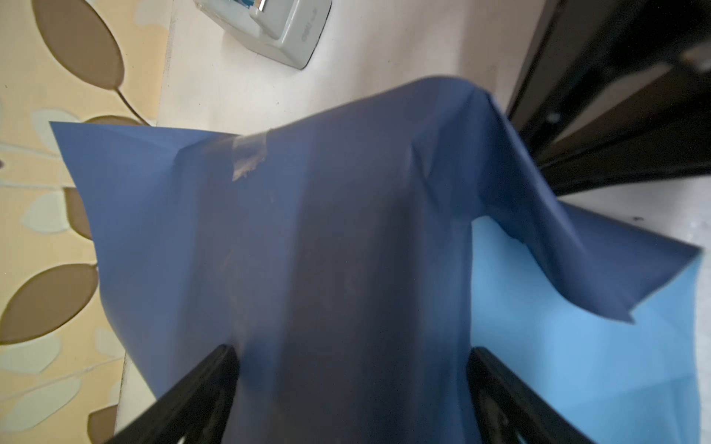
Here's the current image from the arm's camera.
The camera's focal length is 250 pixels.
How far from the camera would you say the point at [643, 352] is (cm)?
roughly 8.8 cm
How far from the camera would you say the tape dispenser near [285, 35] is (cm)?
roughly 17.1 cm
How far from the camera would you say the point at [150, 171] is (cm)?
roughly 13.5 cm
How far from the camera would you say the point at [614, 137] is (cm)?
roughly 7.4 cm
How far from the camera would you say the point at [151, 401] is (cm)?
roughly 33.0 cm
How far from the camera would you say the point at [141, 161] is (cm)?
roughly 13.3 cm
